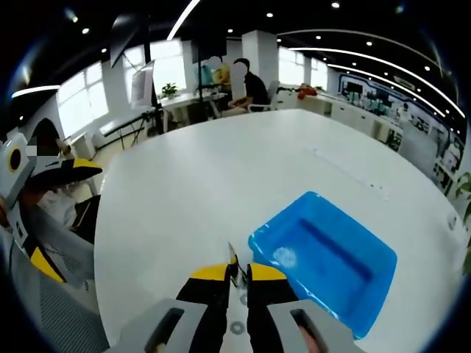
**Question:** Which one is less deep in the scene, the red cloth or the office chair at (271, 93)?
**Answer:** The office chair

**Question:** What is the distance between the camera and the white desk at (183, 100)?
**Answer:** 173.6 centimeters

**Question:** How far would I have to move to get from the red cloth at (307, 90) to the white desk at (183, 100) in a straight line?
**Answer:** 226.7 centimeters

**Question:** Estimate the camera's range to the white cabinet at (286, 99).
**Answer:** 272.3 centimeters

